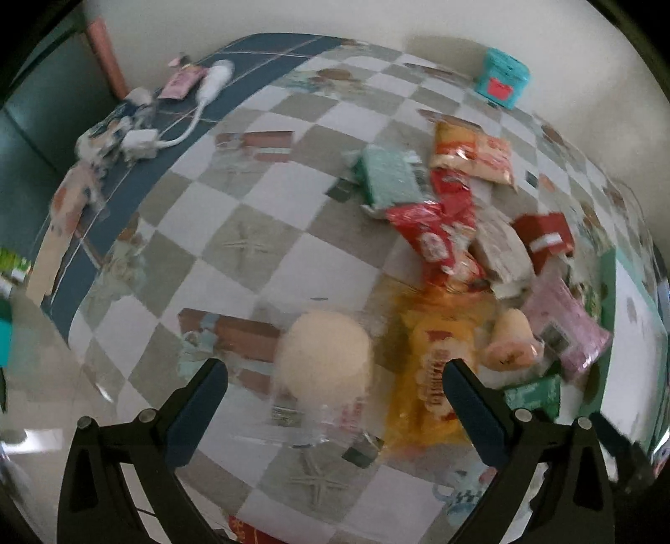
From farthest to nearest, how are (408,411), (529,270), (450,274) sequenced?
(529,270)
(450,274)
(408,411)

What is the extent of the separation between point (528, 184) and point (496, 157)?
85 millimetres

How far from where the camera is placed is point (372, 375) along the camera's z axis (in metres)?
0.165

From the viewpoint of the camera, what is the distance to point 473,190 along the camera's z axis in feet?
0.710

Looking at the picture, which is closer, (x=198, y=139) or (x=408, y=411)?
(x=408, y=411)

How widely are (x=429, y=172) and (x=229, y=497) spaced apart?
32.6 cm

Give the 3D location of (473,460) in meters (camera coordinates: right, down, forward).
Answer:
(0.107, 0.132, 0.143)

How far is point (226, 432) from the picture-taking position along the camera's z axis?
0.149 m

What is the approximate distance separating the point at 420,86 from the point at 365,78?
0.273ft

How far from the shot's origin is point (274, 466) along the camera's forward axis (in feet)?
0.465

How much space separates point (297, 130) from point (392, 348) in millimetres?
233

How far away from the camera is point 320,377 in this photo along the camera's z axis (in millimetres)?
125

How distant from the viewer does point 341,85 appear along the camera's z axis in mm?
269

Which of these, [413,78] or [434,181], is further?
[413,78]

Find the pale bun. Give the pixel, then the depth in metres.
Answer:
(324, 351), 0.131 metres

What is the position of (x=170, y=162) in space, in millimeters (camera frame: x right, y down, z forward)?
(-188, -144, 226)

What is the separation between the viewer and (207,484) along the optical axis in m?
0.132

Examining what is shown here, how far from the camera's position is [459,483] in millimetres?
136
